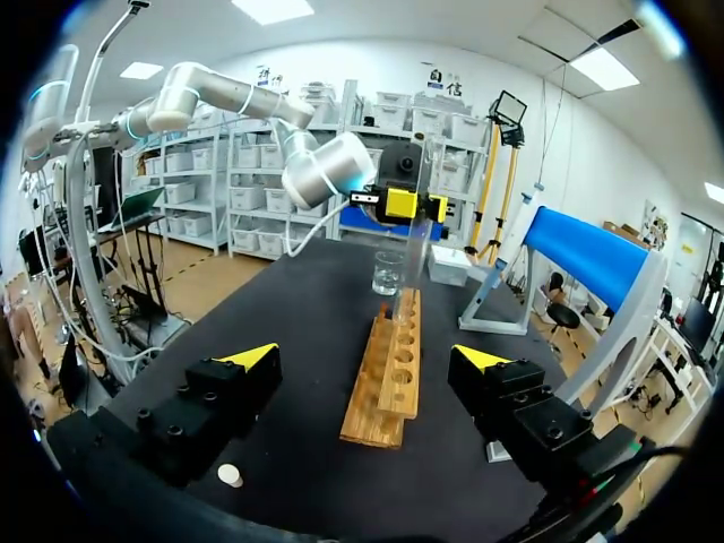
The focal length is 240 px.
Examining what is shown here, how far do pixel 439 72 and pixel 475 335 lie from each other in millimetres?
2558

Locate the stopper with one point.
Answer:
[229, 476]

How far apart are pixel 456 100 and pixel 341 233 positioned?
1815mm

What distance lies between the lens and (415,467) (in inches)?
7.20

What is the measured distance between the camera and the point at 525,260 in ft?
7.544

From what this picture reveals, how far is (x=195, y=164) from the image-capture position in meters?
1.988

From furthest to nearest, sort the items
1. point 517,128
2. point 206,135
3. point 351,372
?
point 206,135 → point 517,128 → point 351,372

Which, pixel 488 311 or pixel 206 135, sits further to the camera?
pixel 206 135

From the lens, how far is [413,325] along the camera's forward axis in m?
0.302

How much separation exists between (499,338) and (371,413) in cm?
31.6

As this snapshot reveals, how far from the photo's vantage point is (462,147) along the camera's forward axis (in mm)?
1600

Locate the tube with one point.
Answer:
(413,242)

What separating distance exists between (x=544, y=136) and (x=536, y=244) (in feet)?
8.653

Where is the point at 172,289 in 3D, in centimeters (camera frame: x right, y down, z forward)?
(-173.8, 21.5, 160.6)

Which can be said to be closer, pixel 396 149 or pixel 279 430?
pixel 279 430

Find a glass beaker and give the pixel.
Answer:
(387, 273)

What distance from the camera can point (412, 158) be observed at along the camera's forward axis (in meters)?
0.287

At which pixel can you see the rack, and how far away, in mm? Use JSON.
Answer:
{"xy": [390, 362], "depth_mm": 232}

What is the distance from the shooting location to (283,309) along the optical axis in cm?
43.4

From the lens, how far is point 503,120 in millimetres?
1324

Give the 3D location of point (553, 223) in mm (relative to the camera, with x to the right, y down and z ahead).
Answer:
(269, -60, 263)
